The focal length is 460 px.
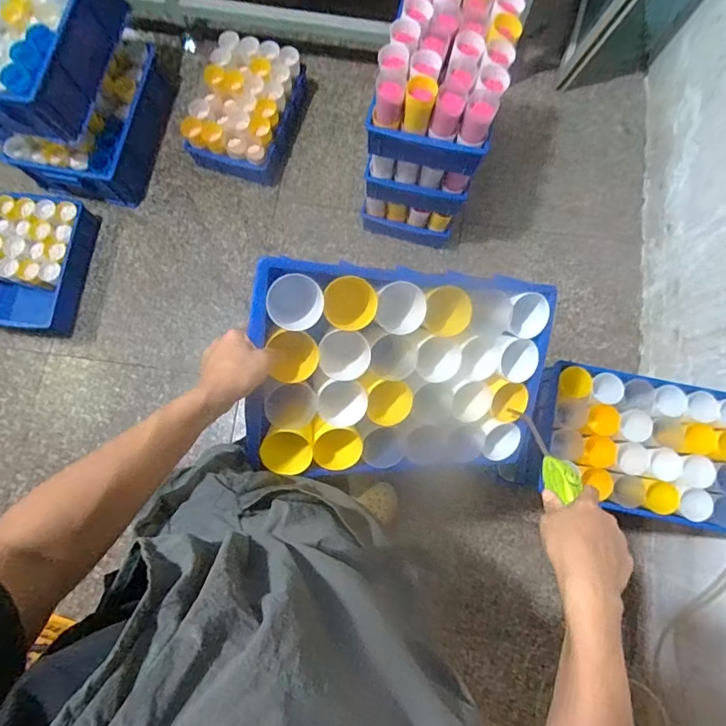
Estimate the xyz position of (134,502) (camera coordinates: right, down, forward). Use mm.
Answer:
(-195, 119, 390)

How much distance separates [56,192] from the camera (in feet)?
4.520

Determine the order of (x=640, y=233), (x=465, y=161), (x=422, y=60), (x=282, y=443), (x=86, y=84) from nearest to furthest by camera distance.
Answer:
(x=282, y=443)
(x=422, y=60)
(x=465, y=161)
(x=86, y=84)
(x=640, y=233)

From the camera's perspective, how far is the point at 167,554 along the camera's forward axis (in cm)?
25.5

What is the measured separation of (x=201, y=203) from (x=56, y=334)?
580 mm

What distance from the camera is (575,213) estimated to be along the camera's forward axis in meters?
1.406

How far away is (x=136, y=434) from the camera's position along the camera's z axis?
1.317ft

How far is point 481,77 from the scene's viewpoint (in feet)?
3.003

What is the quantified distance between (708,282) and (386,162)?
825 mm

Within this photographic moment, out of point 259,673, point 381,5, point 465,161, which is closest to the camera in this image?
point 259,673

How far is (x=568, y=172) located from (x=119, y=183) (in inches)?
53.00

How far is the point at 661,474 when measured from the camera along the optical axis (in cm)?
88.4

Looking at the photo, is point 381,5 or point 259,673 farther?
point 381,5

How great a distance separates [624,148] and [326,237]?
0.956 m

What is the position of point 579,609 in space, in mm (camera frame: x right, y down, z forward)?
(178, 202, 375)

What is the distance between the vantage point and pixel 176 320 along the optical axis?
136.6cm

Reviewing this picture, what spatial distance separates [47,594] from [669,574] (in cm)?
127.3

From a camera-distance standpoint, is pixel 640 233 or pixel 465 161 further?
pixel 640 233

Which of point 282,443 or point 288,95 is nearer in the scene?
point 282,443

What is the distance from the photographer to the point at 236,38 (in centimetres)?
135.8

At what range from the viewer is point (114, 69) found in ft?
4.245

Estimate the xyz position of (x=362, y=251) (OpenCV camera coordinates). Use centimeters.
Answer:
(-0.1, -34.2, 140.5)

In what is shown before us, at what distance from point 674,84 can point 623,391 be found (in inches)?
39.47
